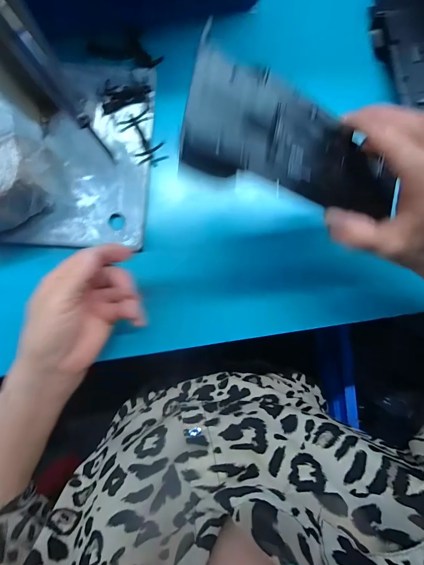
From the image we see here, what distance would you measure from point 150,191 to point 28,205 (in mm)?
119

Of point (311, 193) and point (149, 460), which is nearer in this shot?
point (311, 193)

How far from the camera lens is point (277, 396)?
346mm

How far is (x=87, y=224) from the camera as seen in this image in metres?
0.319

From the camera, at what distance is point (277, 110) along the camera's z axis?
0.634 ft

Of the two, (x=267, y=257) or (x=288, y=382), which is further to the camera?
(x=288, y=382)

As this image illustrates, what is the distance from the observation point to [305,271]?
34.4cm

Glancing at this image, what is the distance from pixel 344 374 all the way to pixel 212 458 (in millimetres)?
459

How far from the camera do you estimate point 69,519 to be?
0.878ft

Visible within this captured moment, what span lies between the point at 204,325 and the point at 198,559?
0.215 metres

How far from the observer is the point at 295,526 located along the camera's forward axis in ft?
0.595

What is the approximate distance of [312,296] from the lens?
340 millimetres

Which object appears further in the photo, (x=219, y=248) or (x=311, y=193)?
(x=219, y=248)

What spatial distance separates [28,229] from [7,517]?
27.4cm

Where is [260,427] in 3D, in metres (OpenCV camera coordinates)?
(0.045, 0.134, 0.283)

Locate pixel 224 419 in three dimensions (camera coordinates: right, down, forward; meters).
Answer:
(0.012, 0.136, 0.304)

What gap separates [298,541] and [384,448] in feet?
0.466

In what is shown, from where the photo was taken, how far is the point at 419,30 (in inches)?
13.29

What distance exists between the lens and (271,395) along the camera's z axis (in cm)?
35.3

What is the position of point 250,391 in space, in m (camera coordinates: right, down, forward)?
(0.046, 0.130, 0.367)

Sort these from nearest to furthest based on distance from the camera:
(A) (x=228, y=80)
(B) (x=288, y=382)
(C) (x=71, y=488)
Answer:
(A) (x=228, y=80), (C) (x=71, y=488), (B) (x=288, y=382)

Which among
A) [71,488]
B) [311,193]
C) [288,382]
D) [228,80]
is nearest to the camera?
[228,80]

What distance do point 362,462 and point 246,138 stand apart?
10.14 inches
